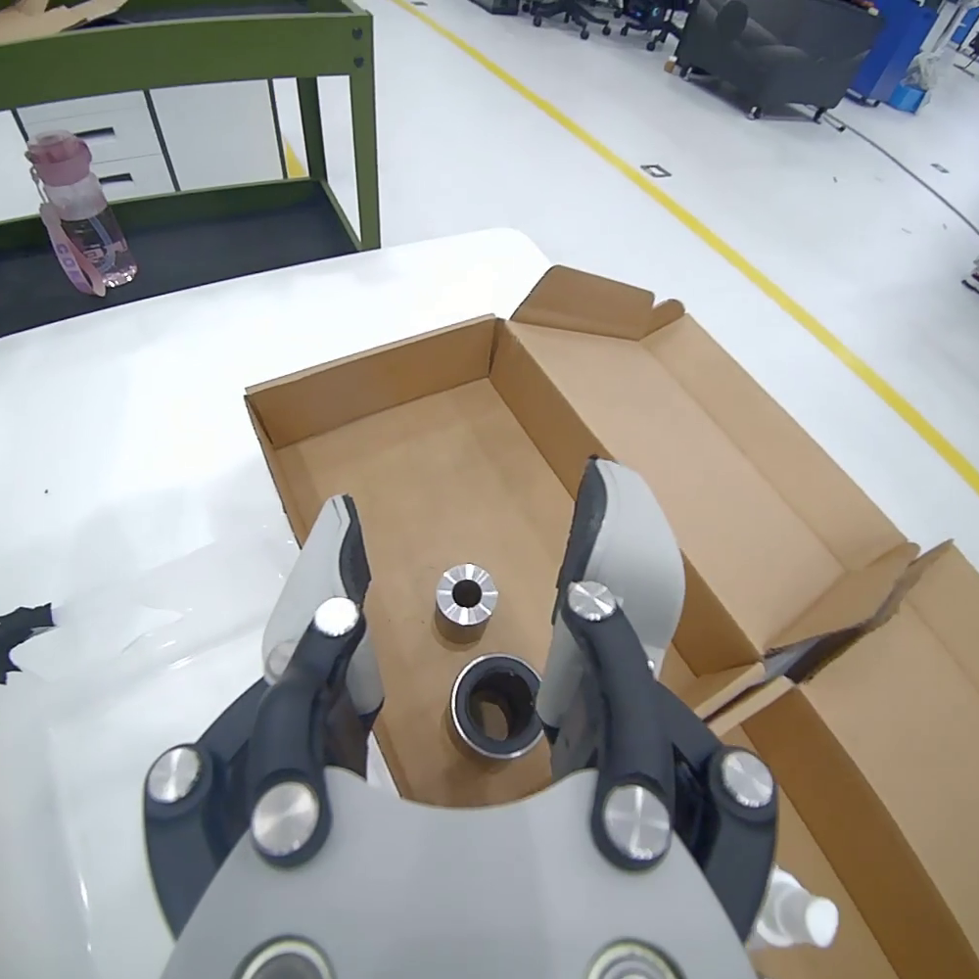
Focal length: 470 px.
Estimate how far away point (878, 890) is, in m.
0.237
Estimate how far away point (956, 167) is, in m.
2.504
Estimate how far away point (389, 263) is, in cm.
51.7
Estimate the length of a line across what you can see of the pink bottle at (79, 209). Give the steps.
True size: about 8.9 cm
Opposite edges: (46, 223), (106, 199)
Size in the image = sqrt((106 - 46)^2 + (223 - 199)^2) = 65 px
